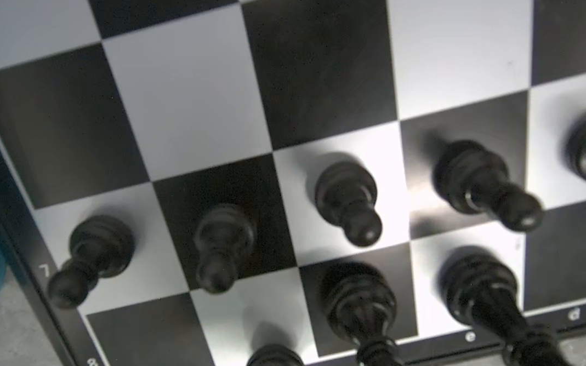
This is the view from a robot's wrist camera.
**Question:** is the spot at pixel <427, 245> further away than 6.5 centimetres from cam
**Answer:** Yes.

**Question:** What is the direct line distance between the spot at pixel <371, 324> and the spot at pixel <84, 80> (centimeters)? Just the number.
**Answer:** 8.8

**Question:** Which one is farther, camera-wise: the spot at pixel <106, 351> or the spot at pixel <84, 80>?
**Answer:** spot at pixel <106, 351>

**Question:** Estimate the camera's range to the spot at pixel <371, 324>. I need it in centimeters. Just the number.
**Answer:** 9.4

**Question:** how far away is the spot at pixel <360, 257> from the camera in this shot
I need it in centimeters. Just the number.
**Answer:** 10.3

**Question:** Camera distance of the spot at pixel <312, 92> (centimeters)? Just the number.
**Answer:** 8.8

**Question:** From the camera, how far is the spot at pixel <467, 77> (centimeters)? Just the number.
**Answer:** 9.0

**Question:** How far off is the spot at pixel <360, 257> from the spot at pixel <427, 245> (centimeters)? Just the number.
**Answer:** 1.9

